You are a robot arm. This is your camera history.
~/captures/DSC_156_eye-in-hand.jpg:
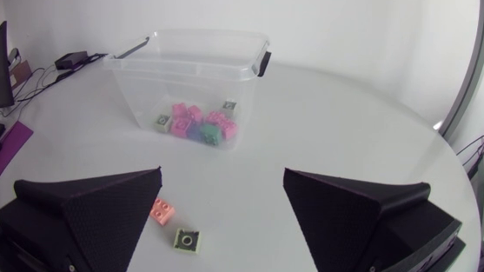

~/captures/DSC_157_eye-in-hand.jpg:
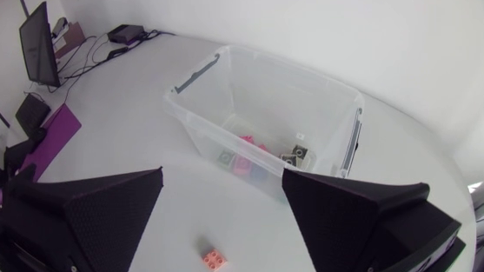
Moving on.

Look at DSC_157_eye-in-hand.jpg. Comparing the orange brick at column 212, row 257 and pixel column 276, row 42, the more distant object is pixel column 276, row 42.
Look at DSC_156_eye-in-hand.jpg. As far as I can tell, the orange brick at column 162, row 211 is 25.9cm from the camera.
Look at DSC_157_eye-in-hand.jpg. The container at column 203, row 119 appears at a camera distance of 25.0cm.
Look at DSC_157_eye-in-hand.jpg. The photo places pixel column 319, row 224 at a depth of 7.1cm.
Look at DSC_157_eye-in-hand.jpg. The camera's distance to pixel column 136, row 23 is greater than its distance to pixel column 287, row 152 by 47.5cm.
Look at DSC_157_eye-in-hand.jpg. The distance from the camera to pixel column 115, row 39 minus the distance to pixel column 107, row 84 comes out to 20.8cm.
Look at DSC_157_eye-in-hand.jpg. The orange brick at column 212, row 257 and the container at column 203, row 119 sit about 23.1cm from each other.
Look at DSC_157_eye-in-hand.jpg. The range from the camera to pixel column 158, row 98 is 53.9cm.
